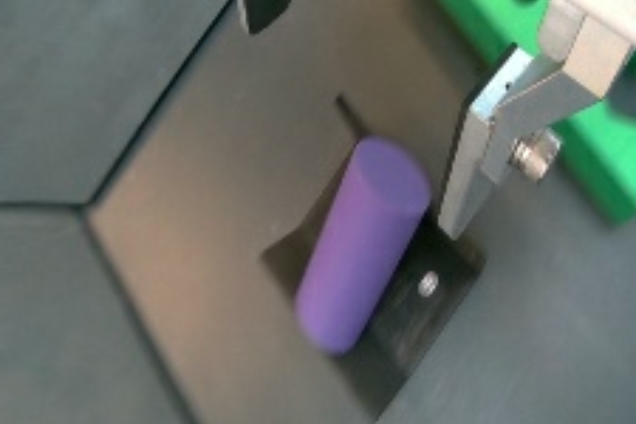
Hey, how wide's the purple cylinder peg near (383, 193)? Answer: 5 cm
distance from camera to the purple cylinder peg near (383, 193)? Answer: 24 cm
